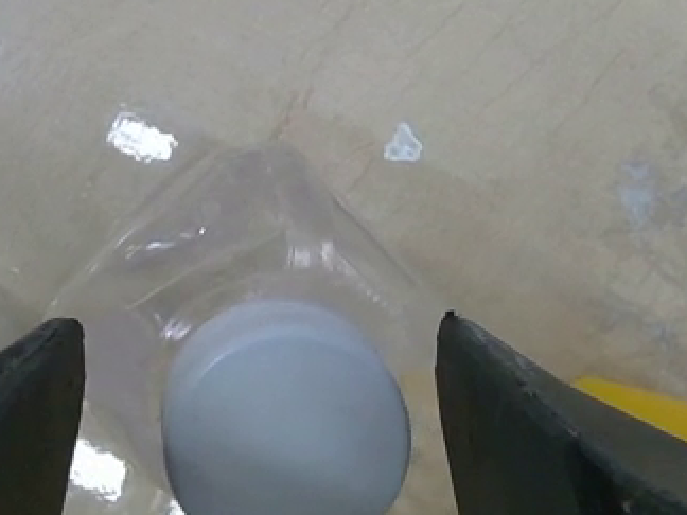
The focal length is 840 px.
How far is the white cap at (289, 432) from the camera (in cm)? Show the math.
True span ≈ 3.9 cm
Edge pixels: (164, 432), (408, 432)
Span in pixels = 408 − 164 = 244 px
Depth = focal length × true span / span in pixels = 840 × 3.9 / 244 = 13.4 cm
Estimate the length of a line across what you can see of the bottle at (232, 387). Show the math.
True span ≈ 14.2 cm
Edge pixels: (145, 469), (383, 249)
Span in pixels = √((383 − 145)² + (469 − 249)²) = 324 px
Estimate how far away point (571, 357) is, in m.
0.379
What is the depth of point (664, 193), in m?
0.378
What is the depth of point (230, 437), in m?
0.130
